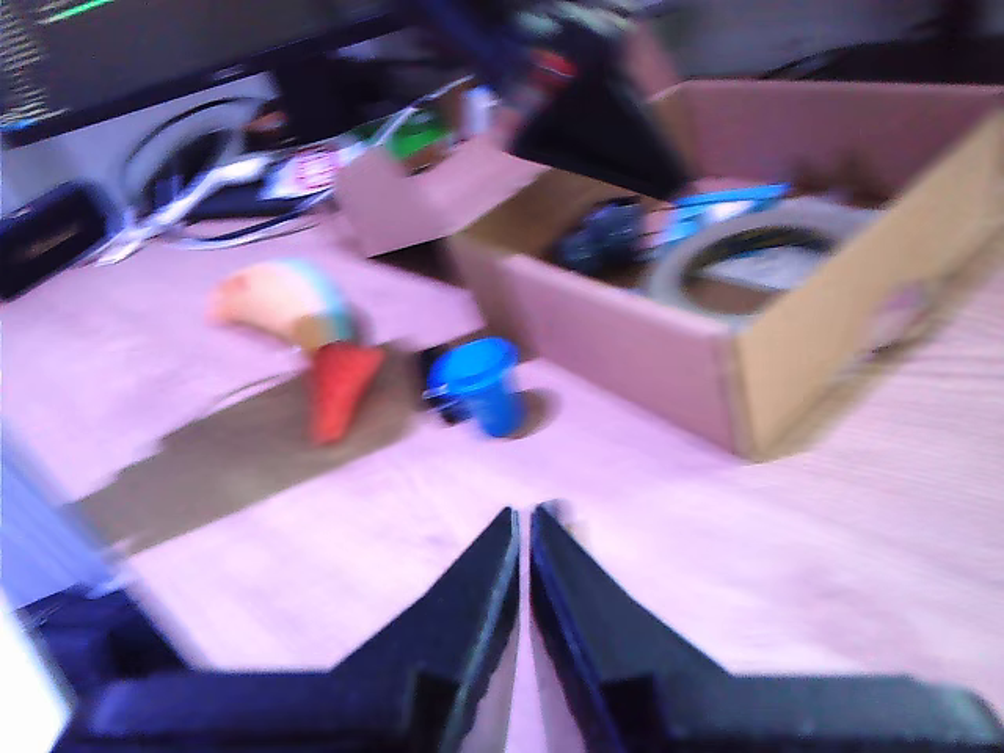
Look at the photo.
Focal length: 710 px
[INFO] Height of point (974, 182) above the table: 1.4 in
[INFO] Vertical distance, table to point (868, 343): 0.0 in
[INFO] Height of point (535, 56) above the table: 6.4 in
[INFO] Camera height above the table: 9.2 in
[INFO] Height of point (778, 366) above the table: 1.2 in
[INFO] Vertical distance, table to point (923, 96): 2.4 in
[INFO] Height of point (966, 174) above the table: 1.8 in
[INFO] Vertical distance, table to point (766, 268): 0.0 in
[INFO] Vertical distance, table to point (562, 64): 6.2 in
